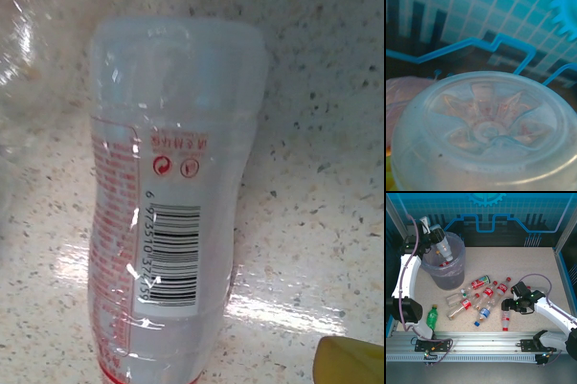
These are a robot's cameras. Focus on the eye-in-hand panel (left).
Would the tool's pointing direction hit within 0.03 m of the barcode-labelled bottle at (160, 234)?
yes
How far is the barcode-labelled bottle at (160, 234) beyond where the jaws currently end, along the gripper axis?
3.5 cm
